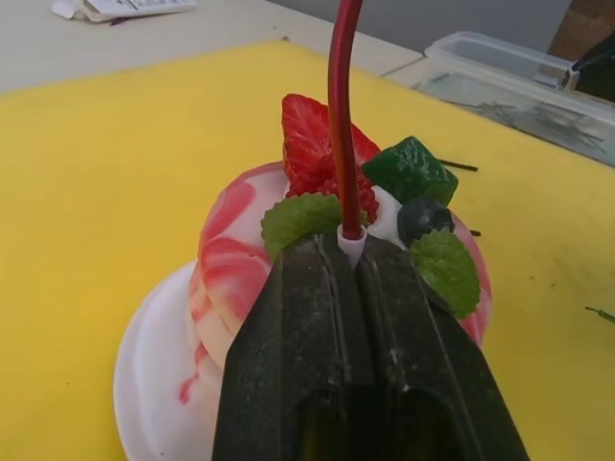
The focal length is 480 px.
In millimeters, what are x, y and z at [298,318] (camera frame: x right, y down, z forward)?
(-1, 12, 65)

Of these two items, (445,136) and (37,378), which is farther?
(445,136)

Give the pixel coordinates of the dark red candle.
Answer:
(345, 77)

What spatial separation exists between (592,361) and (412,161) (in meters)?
0.14

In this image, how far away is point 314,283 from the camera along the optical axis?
0.242 feet

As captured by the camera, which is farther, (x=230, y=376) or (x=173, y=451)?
(x=173, y=451)

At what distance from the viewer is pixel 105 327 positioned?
16.5 centimetres

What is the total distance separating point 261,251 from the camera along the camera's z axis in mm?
113

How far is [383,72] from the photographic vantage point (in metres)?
0.54

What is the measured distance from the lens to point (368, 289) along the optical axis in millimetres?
74

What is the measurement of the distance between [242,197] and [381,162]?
38 mm

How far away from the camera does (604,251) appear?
277 millimetres

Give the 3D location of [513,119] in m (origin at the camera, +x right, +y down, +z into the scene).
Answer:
(0.182, -0.098, 0.420)

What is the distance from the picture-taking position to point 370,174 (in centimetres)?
11.9

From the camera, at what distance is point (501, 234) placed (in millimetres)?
268

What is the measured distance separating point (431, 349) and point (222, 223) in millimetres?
72

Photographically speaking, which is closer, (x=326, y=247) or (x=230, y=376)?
(x=230, y=376)

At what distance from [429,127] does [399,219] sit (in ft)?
0.96
